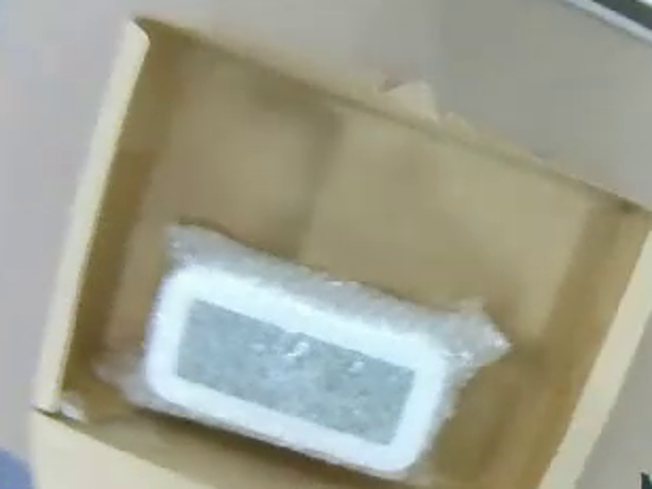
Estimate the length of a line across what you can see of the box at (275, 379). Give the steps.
Actual size ≈ 24.2 cm
Edges: (53, 303), (574, 482)
Size in pixels = √((574 − 53)² + (482 − 303)²) = 551 px
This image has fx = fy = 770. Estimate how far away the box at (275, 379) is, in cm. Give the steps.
Depth = focal length × actual size ÷ size in pixels = 770 × 24.2 ÷ 551 = 33.8 cm
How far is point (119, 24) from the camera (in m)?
0.370
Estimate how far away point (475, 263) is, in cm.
39.4
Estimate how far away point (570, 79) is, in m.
0.373
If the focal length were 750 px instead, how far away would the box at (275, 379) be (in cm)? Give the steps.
Depth = focal length × actual size ÷ size in pixels = 750 × 24.2 ÷ 551 = 32.9 cm
